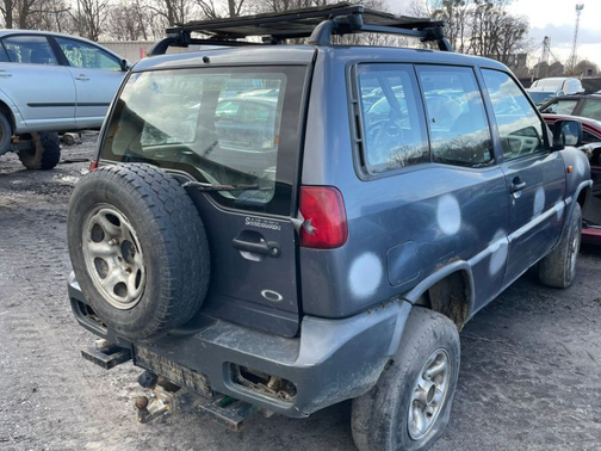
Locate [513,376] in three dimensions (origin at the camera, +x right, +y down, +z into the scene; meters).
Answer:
(1.35, 0.96, 3.45)

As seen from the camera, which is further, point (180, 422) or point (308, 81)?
point (180, 422)

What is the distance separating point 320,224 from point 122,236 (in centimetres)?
88

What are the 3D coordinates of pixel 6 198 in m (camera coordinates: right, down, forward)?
(-4.16, -0.38, 7.97)

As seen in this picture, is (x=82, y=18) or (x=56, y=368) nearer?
(x=56, y=368)

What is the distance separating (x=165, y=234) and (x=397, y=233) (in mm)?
966

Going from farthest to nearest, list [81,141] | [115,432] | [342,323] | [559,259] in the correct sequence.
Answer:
[81,141] > [559,259] > [115,432] > [342,323]

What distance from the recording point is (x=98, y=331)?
287 cm

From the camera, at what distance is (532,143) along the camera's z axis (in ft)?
12.9

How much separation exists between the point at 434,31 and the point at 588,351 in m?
2.41

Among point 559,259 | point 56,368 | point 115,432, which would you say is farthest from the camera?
point 559,259

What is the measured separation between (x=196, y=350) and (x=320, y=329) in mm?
607

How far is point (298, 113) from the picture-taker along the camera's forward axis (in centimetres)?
224

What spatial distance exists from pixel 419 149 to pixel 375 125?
1.18ft

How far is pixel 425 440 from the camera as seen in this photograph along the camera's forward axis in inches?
106

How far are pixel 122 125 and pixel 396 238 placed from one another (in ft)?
5.35

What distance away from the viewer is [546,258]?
478cm

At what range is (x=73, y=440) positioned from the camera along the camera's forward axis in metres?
2.82

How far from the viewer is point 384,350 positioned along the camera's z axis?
2341mm

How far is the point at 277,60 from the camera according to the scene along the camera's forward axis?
2366 millimetres

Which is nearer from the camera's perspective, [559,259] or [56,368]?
[56,368]

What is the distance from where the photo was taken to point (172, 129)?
9.07 ft

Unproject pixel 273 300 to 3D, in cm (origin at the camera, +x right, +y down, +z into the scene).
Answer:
(-11, 31, 229)
